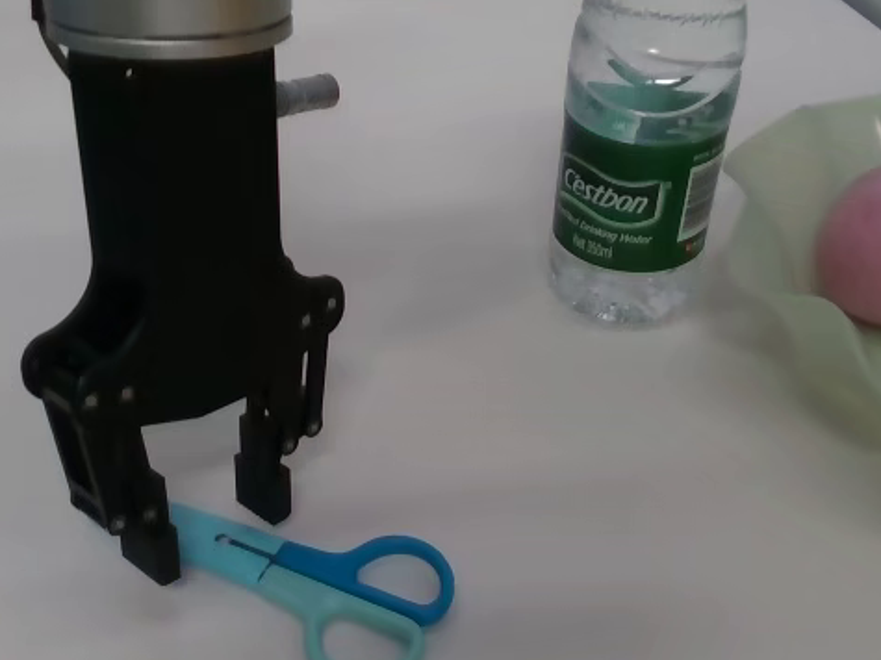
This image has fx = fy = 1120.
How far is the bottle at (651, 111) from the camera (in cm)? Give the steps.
Real span ≈ 5.7 cm
Opposite edges: (565, 101), (729, 120)
Span in the image = √((729 − 565)² + (120 − 101)²) = 165 px
Depth = focal length × real span / span in the image = 1120 × 5.7 / 165 = 38.7 cm
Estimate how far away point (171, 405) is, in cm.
28.9
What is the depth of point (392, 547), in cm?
35.3
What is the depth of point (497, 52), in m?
0.65
